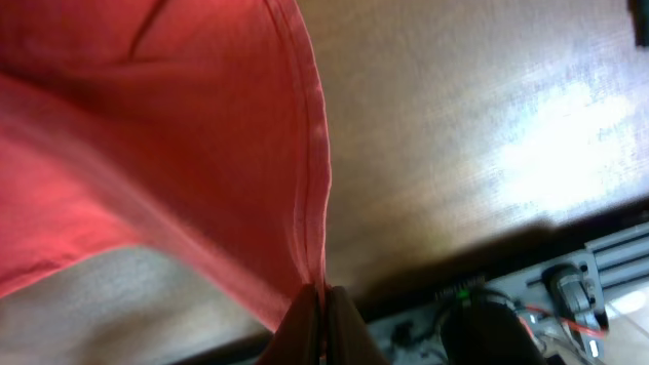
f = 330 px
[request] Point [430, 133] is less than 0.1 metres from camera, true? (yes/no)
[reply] No
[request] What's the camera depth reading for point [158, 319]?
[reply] About 0.329 metres
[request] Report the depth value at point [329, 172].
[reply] About 0.257 metres
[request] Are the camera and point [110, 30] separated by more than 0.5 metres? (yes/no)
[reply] No
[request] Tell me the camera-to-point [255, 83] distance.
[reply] About 0.236 metres
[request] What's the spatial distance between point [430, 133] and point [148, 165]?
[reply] About 0.215 metres
